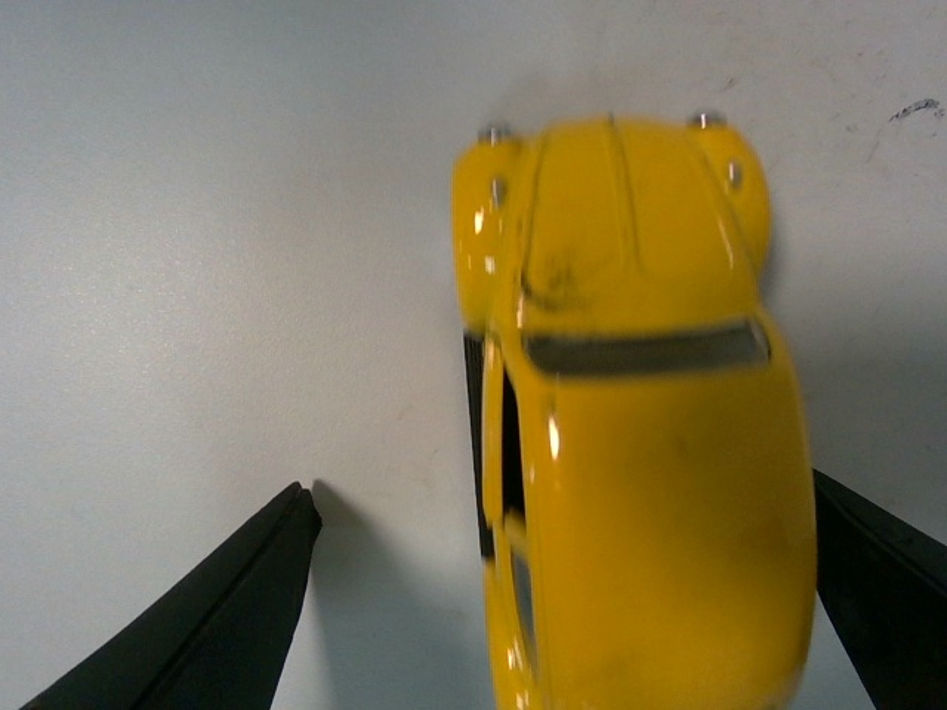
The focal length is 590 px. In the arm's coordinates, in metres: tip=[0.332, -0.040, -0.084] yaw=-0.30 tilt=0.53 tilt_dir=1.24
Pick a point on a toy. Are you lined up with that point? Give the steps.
Toy: at (635, 429)
Going straight down, the gripper lands at: (520, 494)
Error right in the image ~ 0.010 m
Error up in the image ~ 0.015 m
Image right, in the arm's axes = (cos(yaw), sin(yaw)) = (cos(-0.30), sin(-0.30)) = (0.955, -0.296)
Image up, in the arm's axes = (-sin(yaw), cos(yaw)) = (0.296, 0.955)
Move = error right * image right + error up * image up = 0.010 * (0.955, -0.296) + 0.015 * (0.296, 0.955) = (0.014, 0.011) m
New position = tip + move = (0.332, -0.040) + (0.014, 0.011) = (0.346, -0.029) m
Distance to move = sqrt(0.014**2 + 0.011**2) = 0.018 m
Lined up (within 0.02 m)? 0.018 < 0.02, so yes
